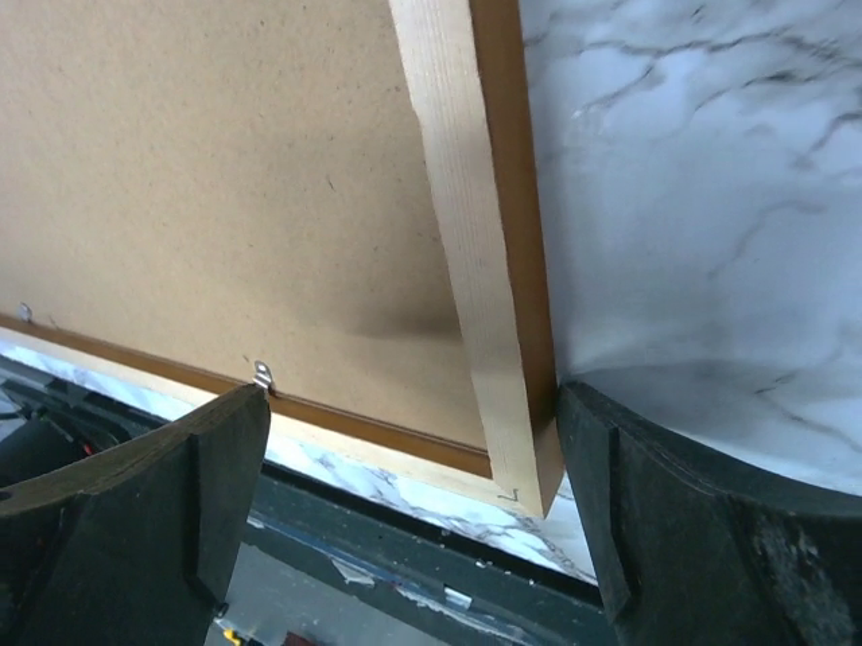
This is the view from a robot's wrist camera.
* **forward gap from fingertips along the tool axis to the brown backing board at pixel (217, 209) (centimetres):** 5.3
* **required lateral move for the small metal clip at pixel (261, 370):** left
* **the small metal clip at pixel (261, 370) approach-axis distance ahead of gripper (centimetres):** 4.2
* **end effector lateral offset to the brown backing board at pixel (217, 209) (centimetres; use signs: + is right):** -6.1
